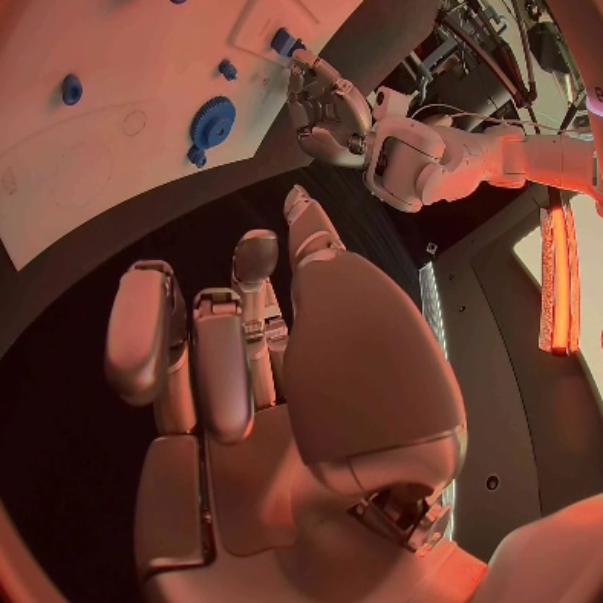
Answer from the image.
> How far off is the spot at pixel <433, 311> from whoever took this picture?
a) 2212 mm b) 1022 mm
a) 2212 mm
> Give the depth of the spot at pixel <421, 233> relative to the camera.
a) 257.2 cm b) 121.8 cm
a) 257.2 cm
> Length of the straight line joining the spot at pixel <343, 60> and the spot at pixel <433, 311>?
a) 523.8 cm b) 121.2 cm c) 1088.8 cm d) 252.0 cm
d) 252.0 cm
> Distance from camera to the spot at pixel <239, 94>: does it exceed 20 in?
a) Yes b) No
b) No
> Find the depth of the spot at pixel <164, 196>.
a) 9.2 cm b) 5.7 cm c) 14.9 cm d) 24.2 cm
d) 24.2 cm
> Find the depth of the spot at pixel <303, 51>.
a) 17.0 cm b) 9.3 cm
a) 17.0 cm
